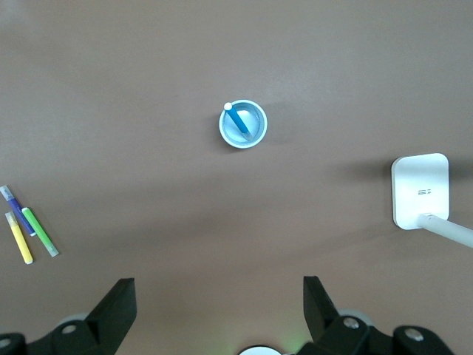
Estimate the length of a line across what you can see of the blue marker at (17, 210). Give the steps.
Real size ~ 13.5 cm
Edges: (2, 186), (34, 235)
Apparent size = sqrt((34 - 2)**2 + (235 - 186)**2) = 59 px
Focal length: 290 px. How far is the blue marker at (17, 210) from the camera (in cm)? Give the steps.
Depth = focal length * real size / apparent size = 290 * 13.5 / 59 = 66.4 cm
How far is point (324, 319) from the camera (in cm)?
11.3
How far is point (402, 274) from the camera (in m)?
0.678
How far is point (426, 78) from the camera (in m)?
0.605
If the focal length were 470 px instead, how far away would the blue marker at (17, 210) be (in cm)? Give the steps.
Depth = focal length * real size / apparent size = 470 * 13.5 / 59 = 107.5 cm
